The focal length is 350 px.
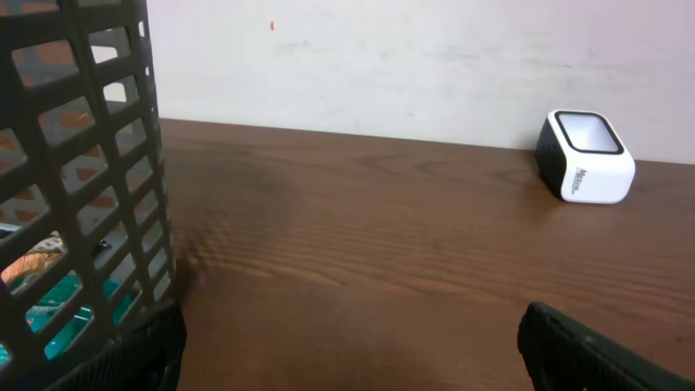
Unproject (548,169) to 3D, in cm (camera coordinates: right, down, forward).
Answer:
(27.5, -3.6, 48.3)

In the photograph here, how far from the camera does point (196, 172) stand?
1.584 ft

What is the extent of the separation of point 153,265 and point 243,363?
9.6 cm

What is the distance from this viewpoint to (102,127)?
15.9 cm

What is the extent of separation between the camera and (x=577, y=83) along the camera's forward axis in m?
0.523

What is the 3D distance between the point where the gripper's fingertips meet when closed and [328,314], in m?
0.213

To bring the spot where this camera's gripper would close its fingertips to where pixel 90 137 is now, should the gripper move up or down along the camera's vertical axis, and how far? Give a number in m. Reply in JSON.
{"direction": "up", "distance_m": 0.059}

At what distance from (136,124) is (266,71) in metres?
0.410

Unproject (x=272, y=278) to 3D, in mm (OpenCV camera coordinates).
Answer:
(-72, 76, 327)

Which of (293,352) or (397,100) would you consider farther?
(397,100)

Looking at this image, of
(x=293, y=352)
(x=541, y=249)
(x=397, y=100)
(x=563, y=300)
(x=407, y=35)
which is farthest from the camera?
(x=397, y=100)

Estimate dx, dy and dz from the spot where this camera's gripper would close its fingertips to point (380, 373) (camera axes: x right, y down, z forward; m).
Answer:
(0.023, 0.095, 0.160)

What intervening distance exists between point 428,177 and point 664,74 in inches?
14.82

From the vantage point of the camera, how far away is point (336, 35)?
523 mm

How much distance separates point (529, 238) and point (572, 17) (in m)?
0.323

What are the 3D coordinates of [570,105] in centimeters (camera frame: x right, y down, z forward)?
(34.2, -14.0, 54.1)

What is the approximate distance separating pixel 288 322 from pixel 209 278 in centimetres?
9.1

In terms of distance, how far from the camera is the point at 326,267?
342 millimetres

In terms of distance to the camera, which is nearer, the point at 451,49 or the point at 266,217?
the point at 266,217

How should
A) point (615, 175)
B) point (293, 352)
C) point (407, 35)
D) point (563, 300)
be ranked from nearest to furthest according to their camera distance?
point (293, 352) → point (563, 300) → point (615, 175) → point (407, 35)

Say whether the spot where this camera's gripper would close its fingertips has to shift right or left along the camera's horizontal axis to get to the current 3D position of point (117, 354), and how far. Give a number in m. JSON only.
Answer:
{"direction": "left", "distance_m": 0.045}

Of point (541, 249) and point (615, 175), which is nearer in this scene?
point (541, 249)

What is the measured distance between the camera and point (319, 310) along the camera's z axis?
0.985ft

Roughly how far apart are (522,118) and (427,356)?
439 millimetres

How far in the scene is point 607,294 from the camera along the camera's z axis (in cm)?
32.8

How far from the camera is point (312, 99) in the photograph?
581 millimetres

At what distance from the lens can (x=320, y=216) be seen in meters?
0.409
